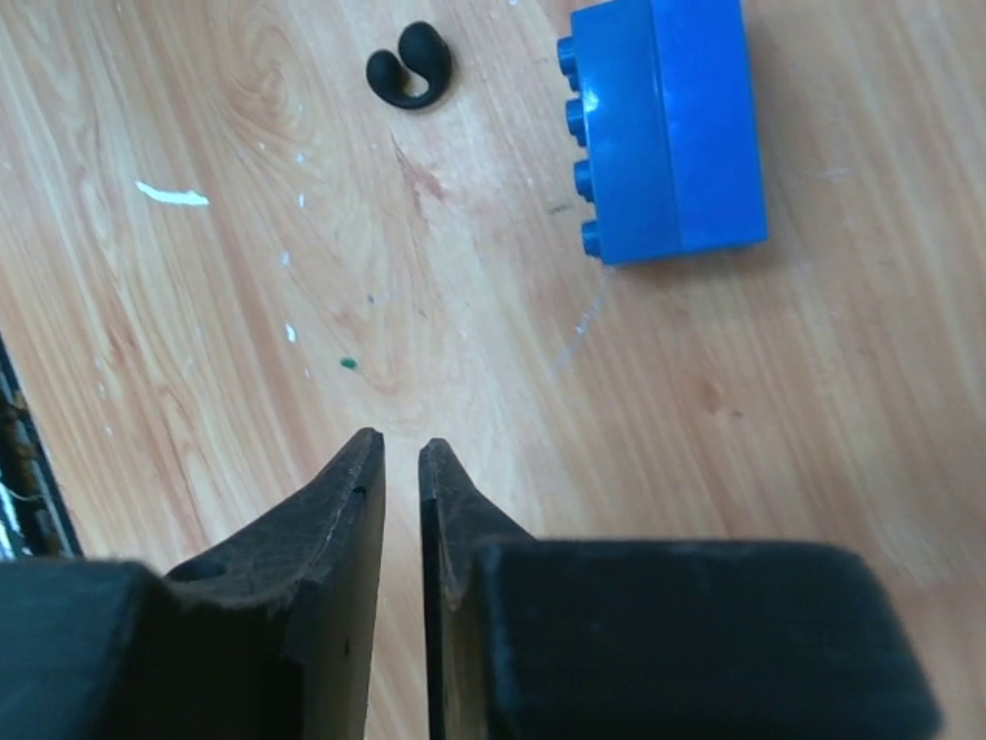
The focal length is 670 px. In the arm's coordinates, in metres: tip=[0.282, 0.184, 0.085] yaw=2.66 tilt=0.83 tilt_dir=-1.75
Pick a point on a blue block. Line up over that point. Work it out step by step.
Blue block: pixel (653, 53)
Spot straight below the gripper: (478, 401)
Offset right in the picture ≈ 0.052 m
Offset up in the picture ≈ 0.093 m
Picture right, in the arm's axes = (cos(yaw), sin(yaw)) = (cos(2.66), sin(2.66)) = (-0.886, 0.463)
Picture up, in the arm's axes = (-sin(yaw), cos(yaw)) = (-0.463, -0.886)
Move = offset right × picture right + offset up × picture up = 0.052 × (-0.886, 0.463) + 0.093 × (-0.463, -0.886) = (-0.089, -0.058) m
Goal = tip + move = (0.282, 0.184) + (-0.089, -0.058) = (0.193, 0.126) m
Length of the move = √((-0.089)² + (-0.058)²) = 0.106 m
Lined up before moving (within 0.02 m)? 0.106 ≥ 0.02, so no
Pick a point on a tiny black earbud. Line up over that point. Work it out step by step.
Tiny black earbud: pixel (421, 47)
Spot straight below the gripper: (478, 401)
Offset right in the picture ≈ -0.014 m
Offset up in the picture ≈ 0.108 m
Picture right, in the arm's axes = (cos(yaw), sin(yaw)) = (cos(2.66), sin(2.66)) = (-0.886, 0.463)
Picture up, in the arm's axes = (-sin(yaw), cos(yaw)) = (-0.463, -0.886)
Move = offset right × picture right + offset up × picture up = -0.014 × (-0.886, 0.463) + 0.108 × (-0.463, -0.886) = (-0.038, -0.102) m
Goal = tip + move = (0.282, 0.184) + (-0.038, -0.102) = (0.244, 0.082) m
Length of the move = √((-0.038)² + (-0.102)²) = 0.109 m
Lined up before moving (within 0.02 m)? 0.109 ≥ 0.02, so no
